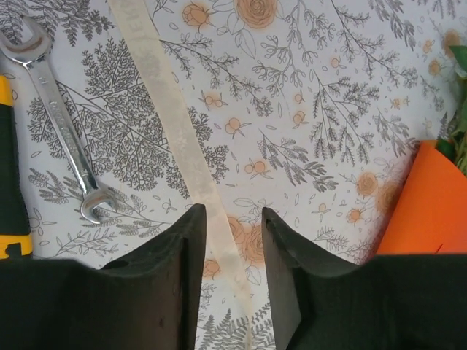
**Question:** Does nudging the silver spanner at [31, 54] on its left side, as the camera sees it, move it closer or farther, relative to the long narrow cream-white satin ribbon at [140, 34]?
**Answer:** closer

**Question:** Sweeping a ruler's edge bottom-to-top across the picture, which object does it meet first, the silver spanner at [31, 54] or the black-and-yellow handle at [15, 230]?
**Answer:** the black-and-yellow handle

**Question:** Annotating this image, I draw a line starting at the gripper and ending at the long narrow cream-white satin ribbon at [140, 34]. Does it head left or right?
**Answer:** left

